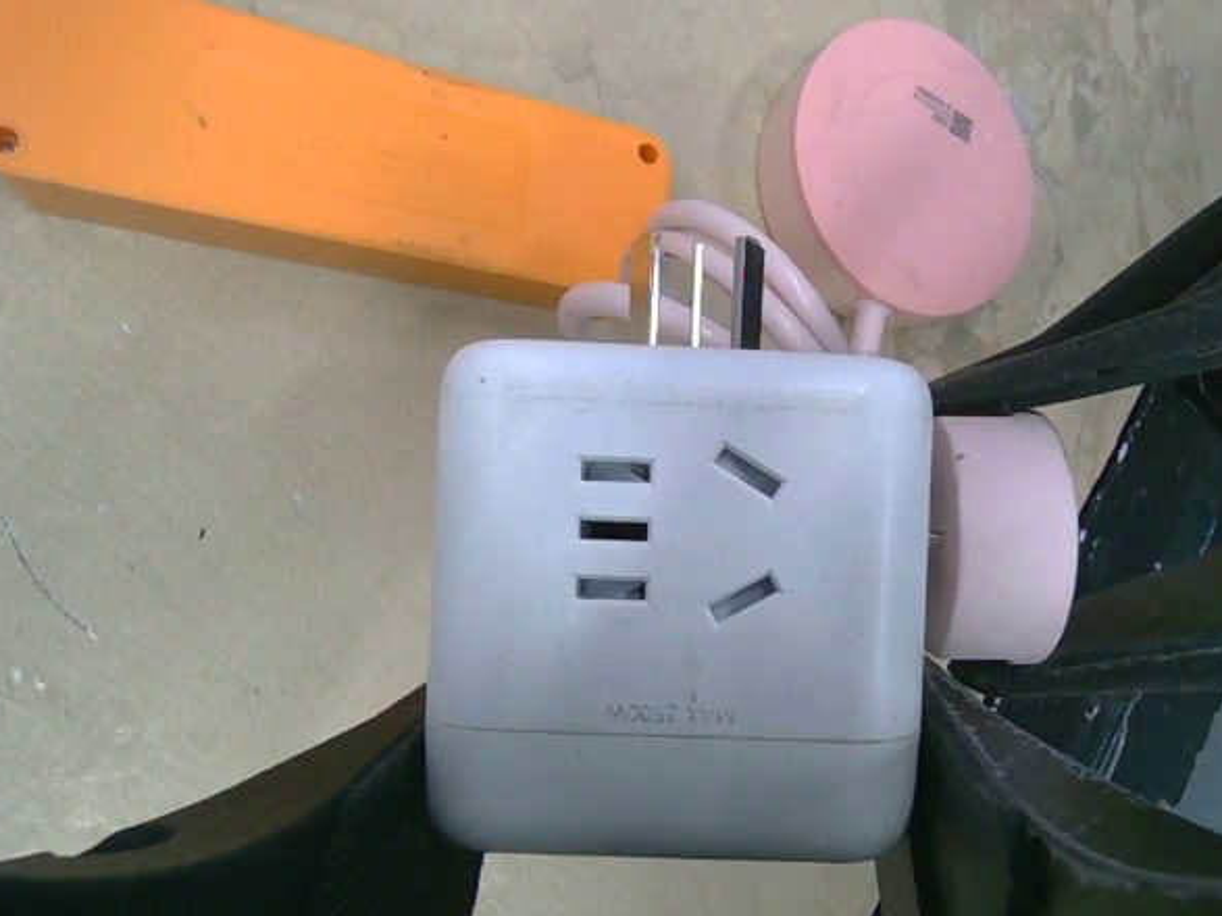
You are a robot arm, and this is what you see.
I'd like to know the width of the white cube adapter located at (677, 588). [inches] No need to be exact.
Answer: 2 in
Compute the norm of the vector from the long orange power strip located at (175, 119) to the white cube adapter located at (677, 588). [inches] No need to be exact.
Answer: 8 in
